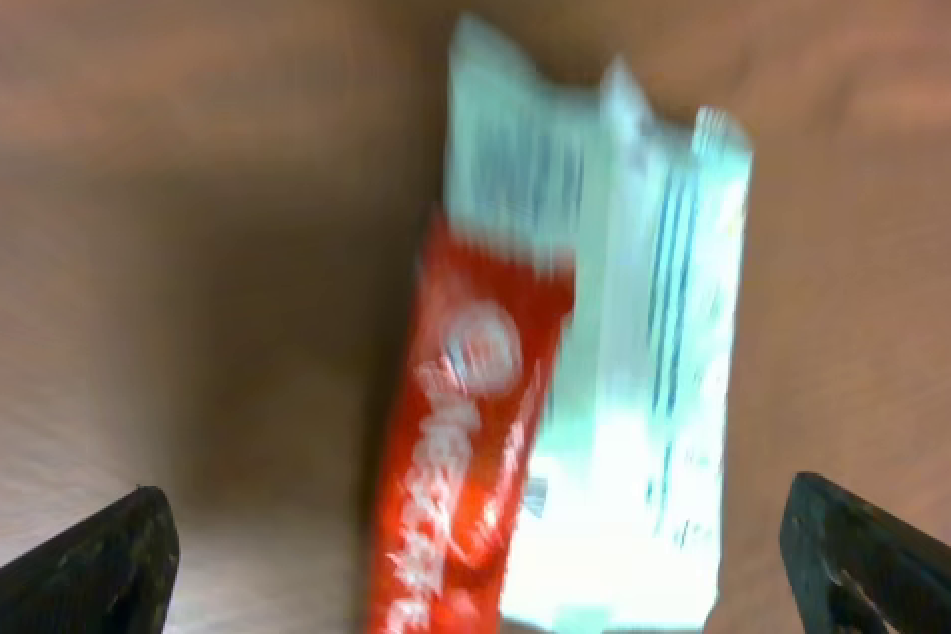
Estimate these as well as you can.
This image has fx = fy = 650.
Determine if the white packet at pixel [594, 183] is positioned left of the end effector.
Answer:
Nope.
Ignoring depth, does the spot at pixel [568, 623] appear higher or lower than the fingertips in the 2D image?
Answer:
In the 2D image, the spot at pixel [568, 623] appears lower than the fingertips.
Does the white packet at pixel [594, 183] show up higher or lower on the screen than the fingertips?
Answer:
In the photo, the white packet at pixel [594, 183] appears higher than the fingertips.
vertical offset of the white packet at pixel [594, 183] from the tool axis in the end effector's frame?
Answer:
Go 3.4 cm up.
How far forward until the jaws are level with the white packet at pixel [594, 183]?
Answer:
The white packet at pixel [594, 183]: 7.5 cm.
